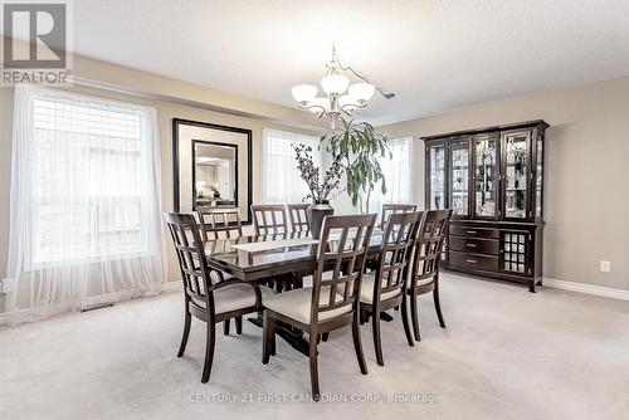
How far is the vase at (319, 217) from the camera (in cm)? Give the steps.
Endpoints: (328, 200), (310, 232)
Physical size ≈ 32.3 cm
Size in the image = √((328 − 310)² + (232 − 200)²) = 37 px
Focal length ≈ 330 px
Depth = focal length × physical size / size in the image = 330 × 32.3 / 37 = 288.1 cm
